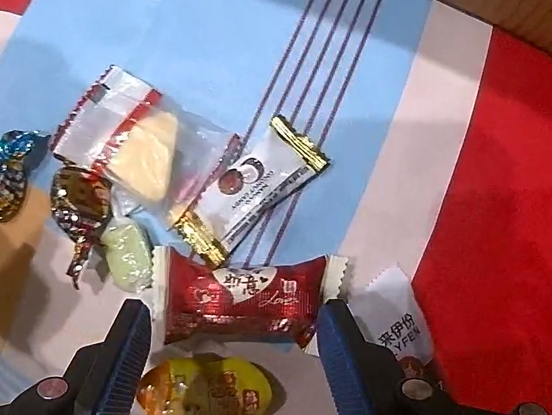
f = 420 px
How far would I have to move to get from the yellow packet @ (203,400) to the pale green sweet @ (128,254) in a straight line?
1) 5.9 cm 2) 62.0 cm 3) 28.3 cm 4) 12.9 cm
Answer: 1
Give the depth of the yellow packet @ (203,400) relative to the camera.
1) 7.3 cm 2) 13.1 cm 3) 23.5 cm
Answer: 2
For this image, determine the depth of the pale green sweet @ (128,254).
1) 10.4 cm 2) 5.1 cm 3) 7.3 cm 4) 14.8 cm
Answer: 4
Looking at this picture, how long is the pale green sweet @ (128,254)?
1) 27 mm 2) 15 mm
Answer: 1
